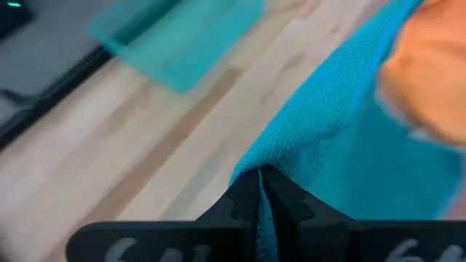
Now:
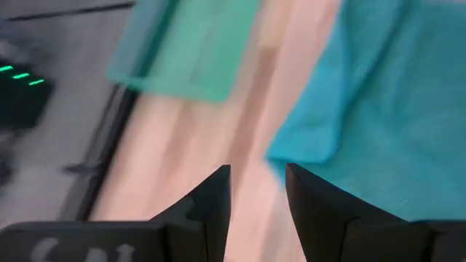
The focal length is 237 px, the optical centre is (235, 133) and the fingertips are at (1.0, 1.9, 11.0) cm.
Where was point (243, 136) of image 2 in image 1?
[181, 129]
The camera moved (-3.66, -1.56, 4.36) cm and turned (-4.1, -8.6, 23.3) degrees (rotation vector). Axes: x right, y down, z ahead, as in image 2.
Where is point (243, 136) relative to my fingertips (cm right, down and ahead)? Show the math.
Same point in image 1: (181, 129)
Lens distortion: small
Corrected for the turn = (181, 129) rotated by (4.1, 8.6, -23.3) degrees = (216, 127)
Disparity in x = 216 − 243 = -27 px
Pixels from centre = 216 − 235 = -19 px
Depth = (focal length × move right − pixels from centre × move ahead) / disparity = (237 × (-3.66) − (-19) × 4.36) / (-27) = (-867.42 − (-82.84)) / (-27) = -784.58 / (-27) = 29.1 cm
Right of the camera = (x − centre x) × depth / focal length = (243 − 235) × 29.1 / 237 = 1.0 cm
Down from the camera = (y − centre y) × depth / focal length = (136 − 133) × 29.1 / 237 = 0.4 cm
Offset = (right, down, depth) − fingertips = (1.0, 0.4, 29.1) − (1.0, 1.9, 11.0) = (0.0, -1.5, 18.1) cm
Between the fingers? no
